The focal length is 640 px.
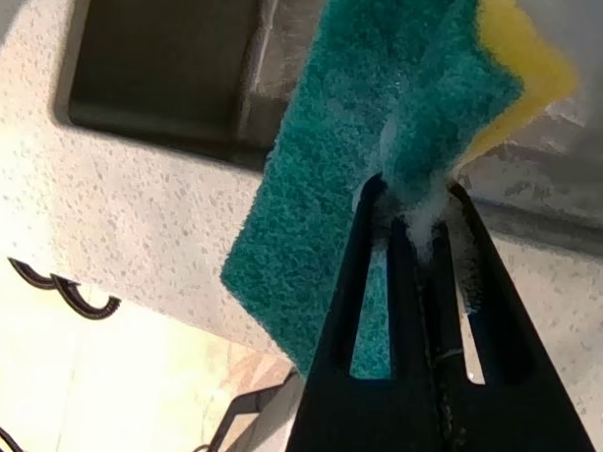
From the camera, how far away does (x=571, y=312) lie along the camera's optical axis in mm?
295

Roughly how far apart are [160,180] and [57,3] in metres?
0.15

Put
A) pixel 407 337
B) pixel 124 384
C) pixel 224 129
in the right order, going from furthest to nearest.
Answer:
pixel 124 384 > pixel 224 129 > pixel 407 337

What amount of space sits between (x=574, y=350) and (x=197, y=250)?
0.720 ft

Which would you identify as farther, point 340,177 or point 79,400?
point 79,400

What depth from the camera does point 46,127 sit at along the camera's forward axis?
1.465 feet

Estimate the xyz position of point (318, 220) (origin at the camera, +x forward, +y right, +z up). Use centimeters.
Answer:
(13.5, 0.4, 0.1)

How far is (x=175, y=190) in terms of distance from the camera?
397 millimetres

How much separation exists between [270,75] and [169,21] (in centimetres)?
12.1

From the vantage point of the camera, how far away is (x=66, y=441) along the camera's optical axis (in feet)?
5.02

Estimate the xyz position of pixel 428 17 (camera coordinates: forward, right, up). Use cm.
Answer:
(10.3, 2.1, 3.5)

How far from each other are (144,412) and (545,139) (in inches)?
46.40

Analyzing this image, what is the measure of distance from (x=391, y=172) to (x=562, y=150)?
0.42 metres

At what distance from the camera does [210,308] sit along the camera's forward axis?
386mm

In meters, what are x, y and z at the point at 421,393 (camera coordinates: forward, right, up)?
(0.077, 0.015, -0.021)

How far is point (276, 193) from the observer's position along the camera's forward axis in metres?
0.14

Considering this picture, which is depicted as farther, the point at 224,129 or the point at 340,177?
the point at 224,129

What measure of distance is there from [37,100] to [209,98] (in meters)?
0.15

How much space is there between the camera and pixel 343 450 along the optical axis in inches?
2.80

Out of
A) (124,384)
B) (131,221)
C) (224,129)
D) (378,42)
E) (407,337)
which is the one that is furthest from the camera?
(124,384)

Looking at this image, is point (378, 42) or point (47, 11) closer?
point (378, 42)

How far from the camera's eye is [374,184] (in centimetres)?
11.0

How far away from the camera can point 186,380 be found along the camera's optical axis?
1370mm
